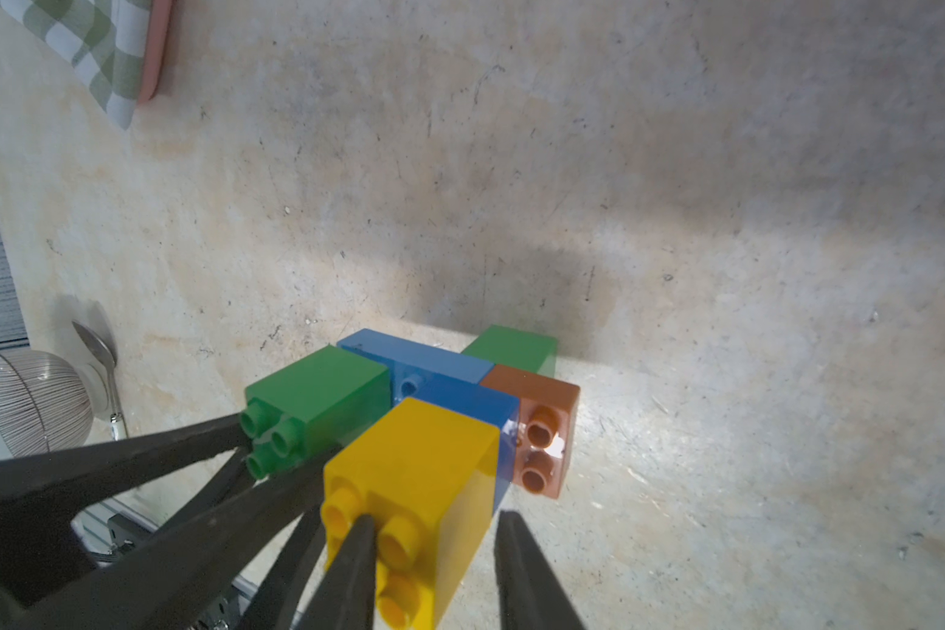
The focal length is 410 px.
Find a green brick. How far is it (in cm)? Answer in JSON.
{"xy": [318, 403], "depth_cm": 12.1}
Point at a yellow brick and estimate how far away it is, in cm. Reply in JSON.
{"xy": [411, 474], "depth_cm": 9.1}
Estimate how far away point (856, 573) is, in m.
0.152
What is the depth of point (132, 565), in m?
0.079
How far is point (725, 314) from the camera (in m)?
0.153
